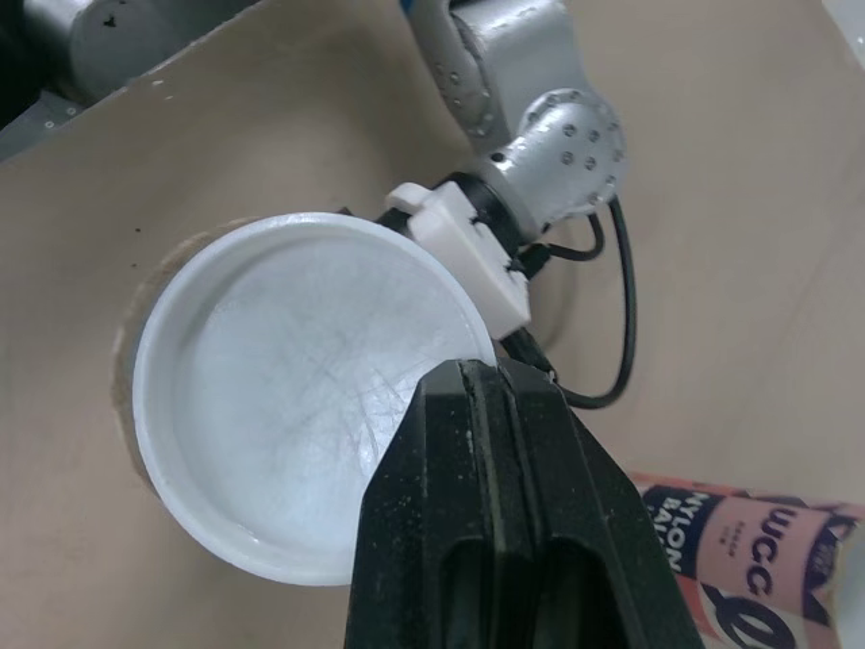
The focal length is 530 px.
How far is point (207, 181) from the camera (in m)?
0.24
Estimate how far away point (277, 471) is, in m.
0.10
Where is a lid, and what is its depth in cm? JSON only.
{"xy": [284, 394], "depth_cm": 10.6}
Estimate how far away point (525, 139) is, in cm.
22.1
